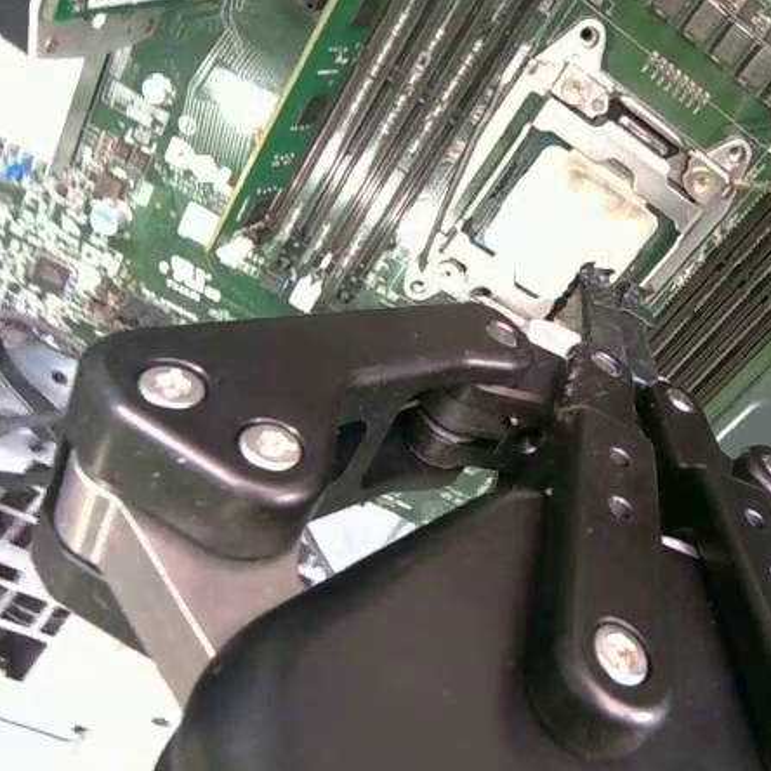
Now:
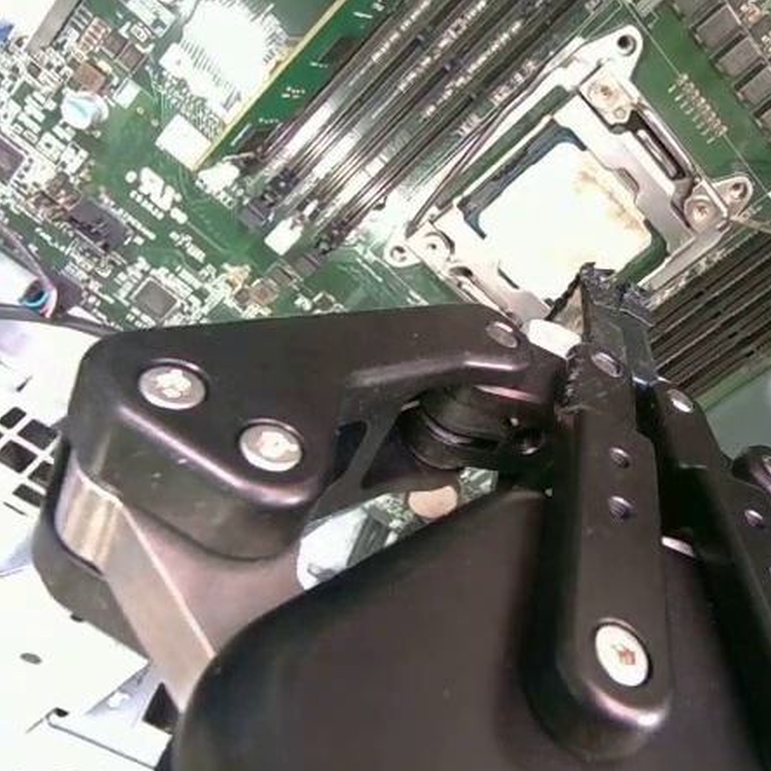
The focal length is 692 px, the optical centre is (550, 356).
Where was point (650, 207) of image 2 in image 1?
[649, 190]
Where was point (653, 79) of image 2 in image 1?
[624, 63]
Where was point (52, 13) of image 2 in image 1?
[64, 135]
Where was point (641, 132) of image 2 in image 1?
[623, 119]
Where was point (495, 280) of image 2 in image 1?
[514, 294]
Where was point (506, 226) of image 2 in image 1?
[511, 239]
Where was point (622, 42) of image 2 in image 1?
[585, 35]
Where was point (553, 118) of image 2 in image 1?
[533, 126]
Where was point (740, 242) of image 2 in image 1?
[751, 205]
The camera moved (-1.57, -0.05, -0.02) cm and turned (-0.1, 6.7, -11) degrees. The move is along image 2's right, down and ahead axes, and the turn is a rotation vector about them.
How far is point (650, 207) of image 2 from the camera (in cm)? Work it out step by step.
Match in image 1: (649, 190)
Lens distortion: small
With the camera's turn undone = (649, 190) rotated by (0.1, -6.7, 11) degrees = (597, 205)
Shift in x = 597 - 650 = -53 px
Pixels from centre = 597 - 550 = 47 px
Depth = (focal length * move right - pixels from centre * move ahead) / shift = (692 * (-1.57) - 47 * (-0.02)) / (-53) = (-1086.44 - (-0.94)) / (-53) = -1085.5 / (-53) = 20.5 cm
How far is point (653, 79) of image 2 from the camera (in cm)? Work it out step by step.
Match in image 1: (624, 63)
Lens distortion: small
With the camera's turn undone = (624, 63) rotated by (0.1, -6.7, 11) degrees = (597, 76)
Shift in x = 597 - 653 = -56 px
Pixels from centre = 597 - 550 = 47 px
Depth = (focal length * move right - pixels from centre * move ahead) / shift = (692 * (-1.57) - 47 * (-0.02)) / (-56) = (-1086.44 - (-0.94)) / (-56) = -1085.5 / (-56) = 19.4 cm
